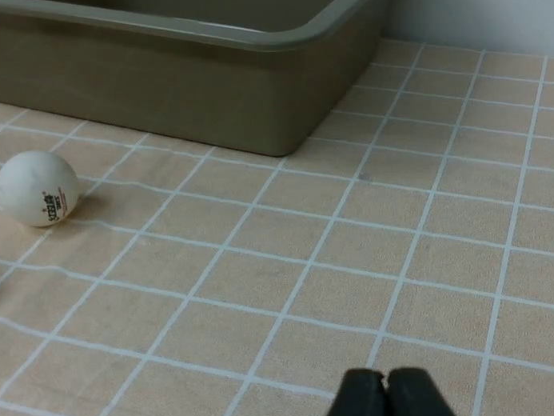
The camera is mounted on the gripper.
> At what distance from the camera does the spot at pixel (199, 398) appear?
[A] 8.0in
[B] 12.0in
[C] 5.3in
[B] 12.0in
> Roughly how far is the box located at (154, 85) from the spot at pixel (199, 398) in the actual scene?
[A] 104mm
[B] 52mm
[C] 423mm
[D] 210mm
[D] 210mm
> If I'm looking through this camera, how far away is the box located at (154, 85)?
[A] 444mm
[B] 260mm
[A] 444mm
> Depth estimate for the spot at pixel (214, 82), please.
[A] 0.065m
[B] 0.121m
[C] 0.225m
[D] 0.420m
[D] 0.420m
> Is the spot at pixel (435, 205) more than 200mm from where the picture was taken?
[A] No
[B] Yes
[B] Yes
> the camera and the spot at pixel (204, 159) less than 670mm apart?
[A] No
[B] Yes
[B] Yes
